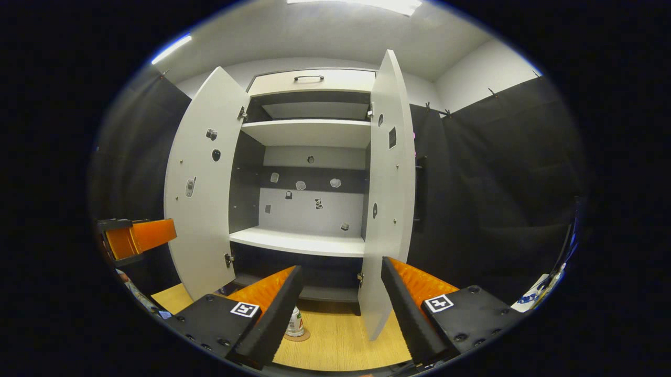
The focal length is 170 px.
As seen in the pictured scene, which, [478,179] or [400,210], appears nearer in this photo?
[400,210]

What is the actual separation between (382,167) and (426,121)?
1.08 meters

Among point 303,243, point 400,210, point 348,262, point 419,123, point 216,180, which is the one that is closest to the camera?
point 400,210

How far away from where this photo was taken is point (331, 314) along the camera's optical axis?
0.48 m

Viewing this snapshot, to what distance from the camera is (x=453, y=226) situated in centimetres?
94.5

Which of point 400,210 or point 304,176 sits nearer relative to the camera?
point 400,210

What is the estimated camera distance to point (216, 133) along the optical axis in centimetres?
36.8

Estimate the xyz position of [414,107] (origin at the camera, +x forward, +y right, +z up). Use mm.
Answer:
(1093, 637, 785)

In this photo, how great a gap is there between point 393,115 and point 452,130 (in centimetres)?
114.4

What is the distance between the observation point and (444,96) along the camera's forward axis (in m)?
1.72

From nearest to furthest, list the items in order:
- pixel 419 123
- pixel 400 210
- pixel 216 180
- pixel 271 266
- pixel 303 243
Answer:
pixel 400 210 < pixel 216 180 < pixel 303 243 < pixel 271 266 < pixel 419 123

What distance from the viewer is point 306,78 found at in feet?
1.75

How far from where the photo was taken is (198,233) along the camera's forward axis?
1.055ft

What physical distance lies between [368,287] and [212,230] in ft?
1.57

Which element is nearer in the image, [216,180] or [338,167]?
[216,180]

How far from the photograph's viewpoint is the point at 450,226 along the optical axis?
96.7 centimetres

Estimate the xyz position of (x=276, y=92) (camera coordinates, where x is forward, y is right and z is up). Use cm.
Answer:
(52.8, -24.1, 45.6)

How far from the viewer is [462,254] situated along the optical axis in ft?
2.68

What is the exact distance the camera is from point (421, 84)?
190.0cm

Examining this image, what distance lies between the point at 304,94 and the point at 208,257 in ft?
2.41

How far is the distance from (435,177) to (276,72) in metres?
1.18

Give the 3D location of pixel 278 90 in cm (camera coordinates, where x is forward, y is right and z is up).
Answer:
(52.6, -23.2, 46.3)

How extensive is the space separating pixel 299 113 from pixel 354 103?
0.28 meters
